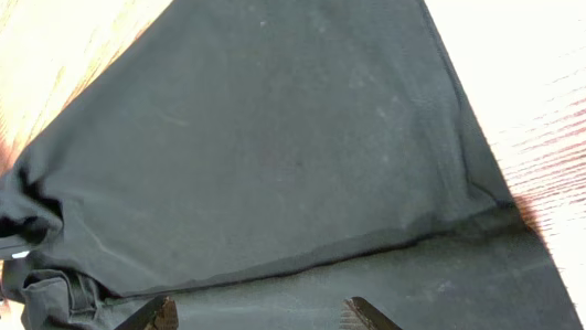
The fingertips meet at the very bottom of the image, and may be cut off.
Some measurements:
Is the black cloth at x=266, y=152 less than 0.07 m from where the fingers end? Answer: No.
